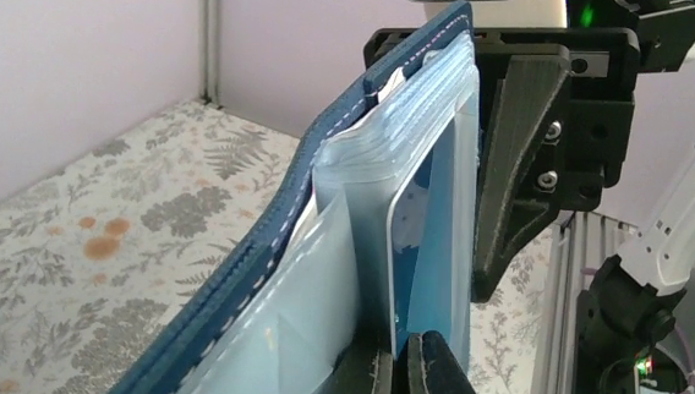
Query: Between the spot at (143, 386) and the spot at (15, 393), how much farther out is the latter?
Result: roughly 47.3 centimeters
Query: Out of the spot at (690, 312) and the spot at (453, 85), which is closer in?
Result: the spot at (453, 85)
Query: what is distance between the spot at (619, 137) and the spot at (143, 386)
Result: roughly 18.4 centimeters
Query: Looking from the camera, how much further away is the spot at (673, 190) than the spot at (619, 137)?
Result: roughly 31.3 centimeters
